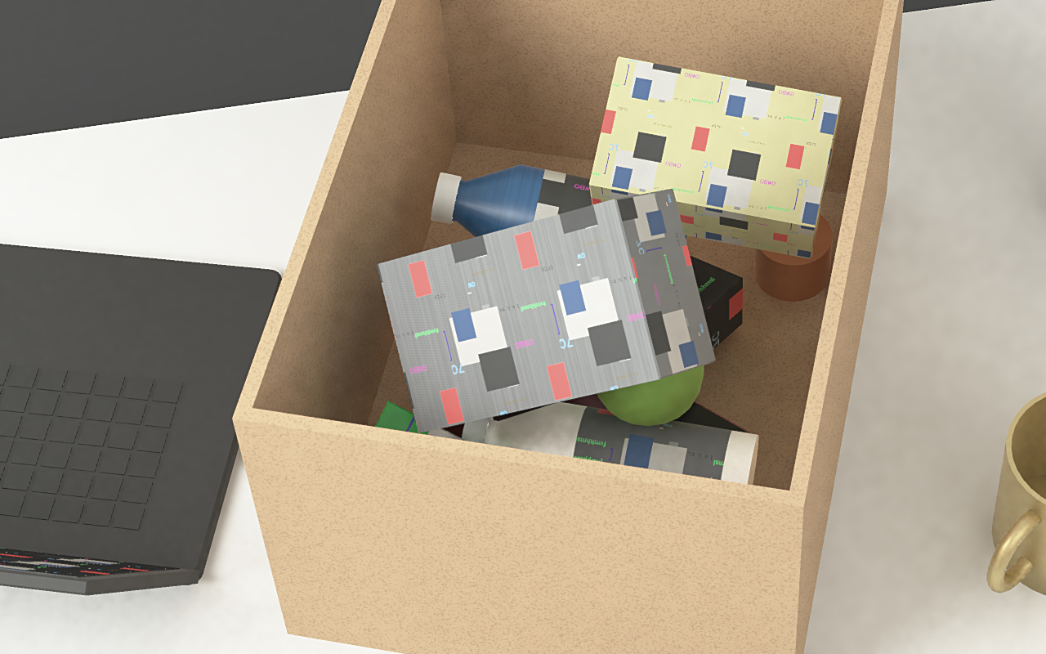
What's the depth to point column 758, row 239? [m] Format: JSON
Answer:
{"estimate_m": 1.49}
Depth of the mug at column 1021, row 504 from the viewer? [m] Format: JSON
Answer:
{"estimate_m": 1.43}
At what distance from the camera does the box at column 547, row 311 appear? [m] Format: JSON
Answer:
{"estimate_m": 1.34}
What is the distance between the camera and point column 416, row 565? [m] Format: JSON
Answer:
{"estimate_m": 1.39}
Which has the lower depth value, point column 369, row 14 or point column 377, row 167? Format: JSON
Answer:
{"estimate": "point column 377, row 167"}
What depth would a depth sensor at the camera report for point column 208, row 502? [m] Format: JSON
Answer:
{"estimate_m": 1.53}
